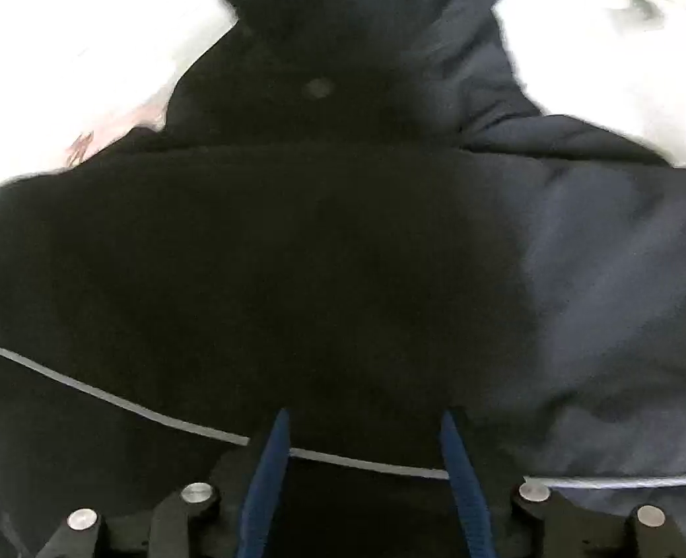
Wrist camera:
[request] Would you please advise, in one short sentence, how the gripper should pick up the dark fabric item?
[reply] Pinch a raised fold of the fabric gently between the fingers, then lift it slowly.
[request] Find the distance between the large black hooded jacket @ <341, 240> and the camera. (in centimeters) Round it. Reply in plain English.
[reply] Looking through the camera, the large black hooded jacket @ <341, 240> is about 14 cm away.
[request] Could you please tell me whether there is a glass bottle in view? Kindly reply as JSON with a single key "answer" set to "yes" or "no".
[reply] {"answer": "no"}
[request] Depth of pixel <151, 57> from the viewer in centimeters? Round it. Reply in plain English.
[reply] Looking through the camera, pixel <151, 57> is about 30 cm away.
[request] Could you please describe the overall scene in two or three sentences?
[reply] A dark garment with what looks like a hood is spread out over a bright white surface, filling most of the view. A thin light grey line runs across its lower part. Two blue gripper fingers with black linkages reach in from the bottom edge.
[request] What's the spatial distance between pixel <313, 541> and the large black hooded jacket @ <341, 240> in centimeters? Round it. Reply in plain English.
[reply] The distance separating pixel <313, 541> and the large black hooded jacket @ <341, 240> is roughly 10 cm.
